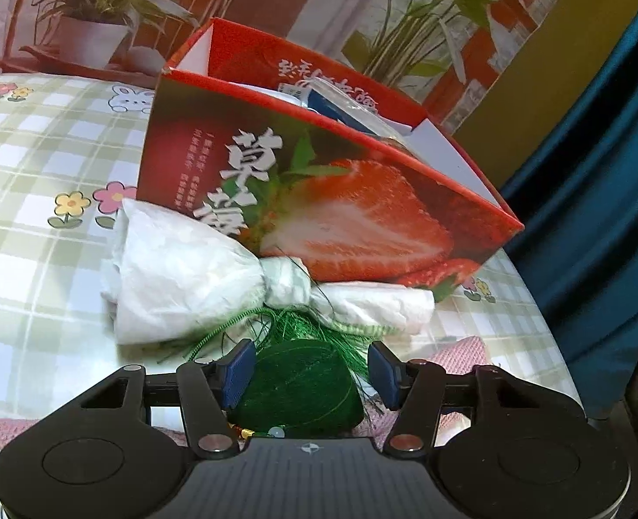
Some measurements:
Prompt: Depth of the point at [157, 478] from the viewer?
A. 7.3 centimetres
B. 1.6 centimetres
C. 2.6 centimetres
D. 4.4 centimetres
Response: D

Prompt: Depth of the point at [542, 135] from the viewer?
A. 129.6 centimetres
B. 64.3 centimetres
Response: B

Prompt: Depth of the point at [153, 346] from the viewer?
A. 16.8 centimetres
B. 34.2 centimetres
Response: A

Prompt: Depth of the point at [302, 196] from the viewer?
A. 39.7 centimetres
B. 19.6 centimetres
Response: B

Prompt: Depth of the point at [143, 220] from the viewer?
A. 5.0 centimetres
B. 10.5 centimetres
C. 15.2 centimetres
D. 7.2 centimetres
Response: C

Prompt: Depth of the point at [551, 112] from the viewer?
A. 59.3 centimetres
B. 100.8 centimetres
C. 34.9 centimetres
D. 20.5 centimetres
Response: A

